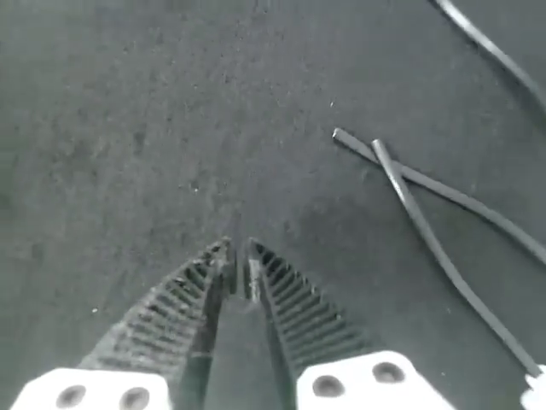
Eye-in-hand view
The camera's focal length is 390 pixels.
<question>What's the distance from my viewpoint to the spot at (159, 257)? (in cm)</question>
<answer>Maybe 17.5 centimeters.</answer>
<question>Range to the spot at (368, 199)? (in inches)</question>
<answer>It's about 6.9 inches away.</answer>
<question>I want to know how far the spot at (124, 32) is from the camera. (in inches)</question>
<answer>Around 6.8 inches.</answer>
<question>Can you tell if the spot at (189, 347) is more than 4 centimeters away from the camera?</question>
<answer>Yes.</answer>
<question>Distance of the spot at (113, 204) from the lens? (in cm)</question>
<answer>Somewhere near 17.3 centimeters.</answer>
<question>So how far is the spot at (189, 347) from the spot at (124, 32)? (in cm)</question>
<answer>My estimate is 14.5 centimeters.</answer>
